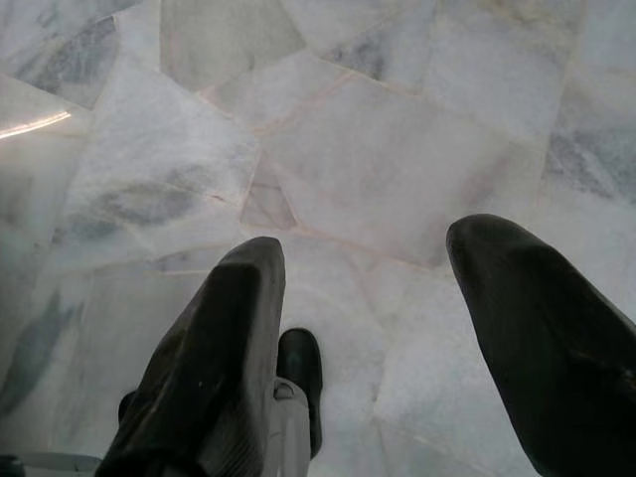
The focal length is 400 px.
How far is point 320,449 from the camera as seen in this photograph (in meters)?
0.622

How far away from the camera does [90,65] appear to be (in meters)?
0.765

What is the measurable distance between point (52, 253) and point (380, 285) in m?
0.577

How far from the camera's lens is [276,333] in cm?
8.3

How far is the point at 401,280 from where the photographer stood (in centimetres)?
64.3

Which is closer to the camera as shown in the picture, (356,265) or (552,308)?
(552,308)

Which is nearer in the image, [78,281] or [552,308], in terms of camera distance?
[552,308]

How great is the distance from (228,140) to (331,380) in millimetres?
439

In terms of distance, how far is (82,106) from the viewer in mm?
752

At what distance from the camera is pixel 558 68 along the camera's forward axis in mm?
690

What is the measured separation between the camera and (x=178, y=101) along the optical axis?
73.0 cm

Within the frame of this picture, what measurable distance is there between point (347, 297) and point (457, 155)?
0.301 metres

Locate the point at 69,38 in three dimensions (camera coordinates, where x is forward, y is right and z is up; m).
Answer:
(0.781, -0.493, 0.382)

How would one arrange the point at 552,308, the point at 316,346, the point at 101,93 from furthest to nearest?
the point at 101,93 > the point at 316,346 > the point at 552,308

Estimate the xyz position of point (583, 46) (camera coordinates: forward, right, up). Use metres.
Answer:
(0.691, 0.448, 0.322)

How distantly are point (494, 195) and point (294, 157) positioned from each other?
13.37 inches

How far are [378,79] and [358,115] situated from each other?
0.076 m

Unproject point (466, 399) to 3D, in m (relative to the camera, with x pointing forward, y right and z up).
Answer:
(0.611, 0.220, -0.252)

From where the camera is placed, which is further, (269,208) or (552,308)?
(269,208)

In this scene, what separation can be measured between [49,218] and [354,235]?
54.9 cm

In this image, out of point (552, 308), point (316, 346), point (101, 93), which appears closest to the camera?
point (552, 308)

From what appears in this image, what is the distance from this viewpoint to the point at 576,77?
0.687m

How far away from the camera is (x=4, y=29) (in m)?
0.801
